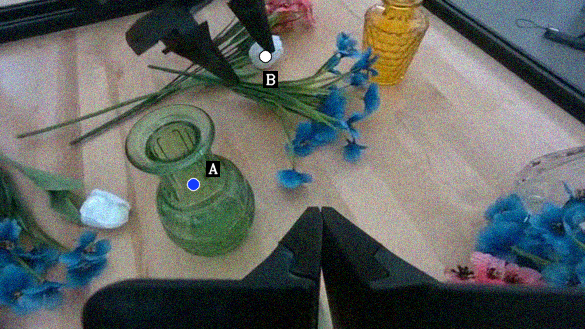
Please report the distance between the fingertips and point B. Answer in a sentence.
The Euclidean distance from the gripper fingertips to point B is 12.8 inches.
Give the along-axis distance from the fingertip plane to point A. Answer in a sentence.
Measured along the approach axis, the fingertips are short of point A by 2.8 inches.
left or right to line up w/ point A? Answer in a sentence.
The lateral correction needed for point A is to the left.
